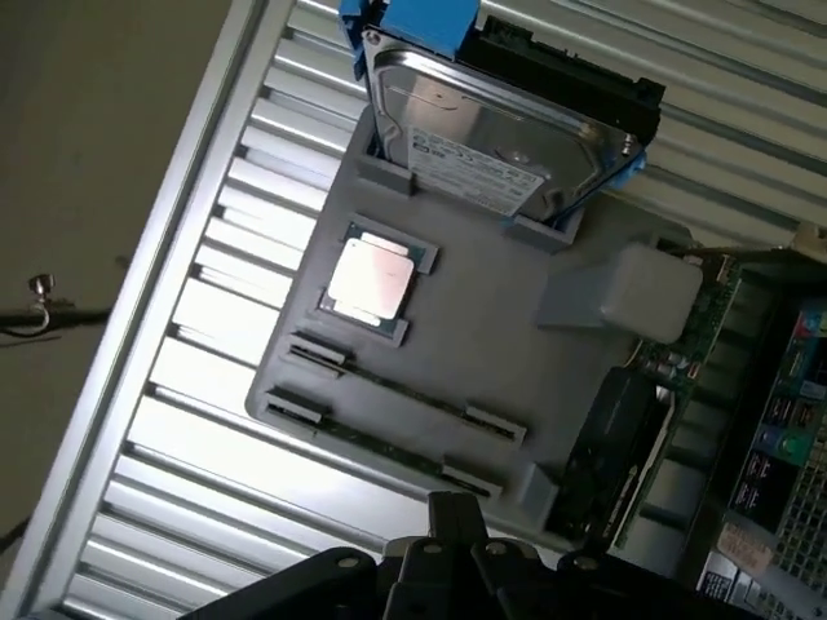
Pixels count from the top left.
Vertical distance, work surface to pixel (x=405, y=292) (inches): 0.8
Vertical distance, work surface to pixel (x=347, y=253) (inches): 0.9
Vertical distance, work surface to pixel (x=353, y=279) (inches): 0.9
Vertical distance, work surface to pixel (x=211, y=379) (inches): 0.0
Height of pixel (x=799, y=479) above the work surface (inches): 2.3
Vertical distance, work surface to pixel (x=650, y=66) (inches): 0.0
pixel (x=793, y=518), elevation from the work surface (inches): 2.5
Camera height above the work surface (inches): 12.5
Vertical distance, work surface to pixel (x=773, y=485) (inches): 1.8
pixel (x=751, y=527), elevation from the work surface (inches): 1.6
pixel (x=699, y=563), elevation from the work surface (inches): 0.7
